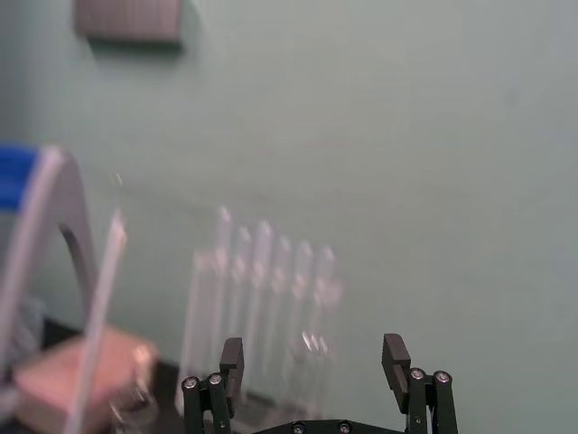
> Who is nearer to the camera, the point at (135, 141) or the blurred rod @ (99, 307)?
The blurred rod @ (99, 307)
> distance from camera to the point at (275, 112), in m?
0.678 m
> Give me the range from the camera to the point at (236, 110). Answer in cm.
70.1 cm
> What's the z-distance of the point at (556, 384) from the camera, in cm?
57.5 cm
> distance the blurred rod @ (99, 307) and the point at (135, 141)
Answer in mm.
662 mm
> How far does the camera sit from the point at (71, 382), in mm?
353 mm
